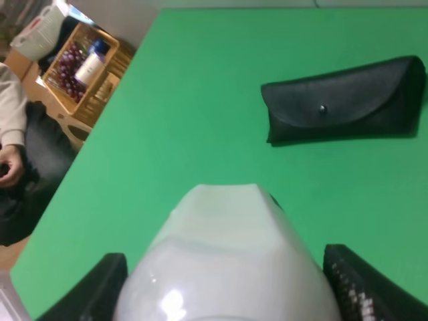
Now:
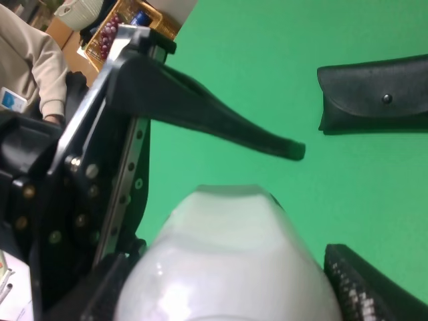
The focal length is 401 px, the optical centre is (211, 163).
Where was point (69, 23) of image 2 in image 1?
[26, 53]
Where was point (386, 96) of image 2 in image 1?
[321, 108]
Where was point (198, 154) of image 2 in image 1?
[158, 173]
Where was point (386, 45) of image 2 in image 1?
[321, 62]
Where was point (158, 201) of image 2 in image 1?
[121, 222]
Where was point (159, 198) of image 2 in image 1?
[121, 220]
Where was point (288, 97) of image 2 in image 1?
[238, 113]
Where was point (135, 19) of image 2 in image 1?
[93, 47]
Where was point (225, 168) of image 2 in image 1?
[184, 184]
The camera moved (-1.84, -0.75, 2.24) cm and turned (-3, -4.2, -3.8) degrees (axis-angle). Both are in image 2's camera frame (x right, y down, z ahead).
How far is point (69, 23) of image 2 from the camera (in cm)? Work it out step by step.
In image 1: (26, 53)
Lens distortion: small
Corrected for the turn = (26, 53) rotated by (3, 4.2, 3.8) degrees = (66, 23)
Shift in x = 66 − 69 = -3 px, too small to triangulate
Depth by eye ≈ 195.2 cm
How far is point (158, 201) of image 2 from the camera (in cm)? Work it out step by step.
In image 1: (121, 222)
Lens distortion: small
Corrected for the turn = (121, 222) rotated by (3, 4.2, 3.8) degrees = (149, 195)
Shift in x = 149 − 158 = -9 px, too small to triangulate
Depth by eye ≈ 65.2 cm
